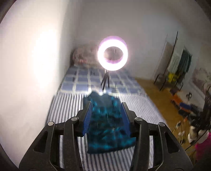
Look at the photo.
From the checked blue cover at (82, 80), how far is the spot at (111, 21) (inches)? Number only.
53.9
What's the depth of the spot at (37, 64) in this frame (inches)? Number only.
11.2
From where this photo was taken, how far away is the spot at (41, 105) (inches)? Number only.
14.1
The spot at (153, 89): less than 200 inches from camera? (Y/N)
Y
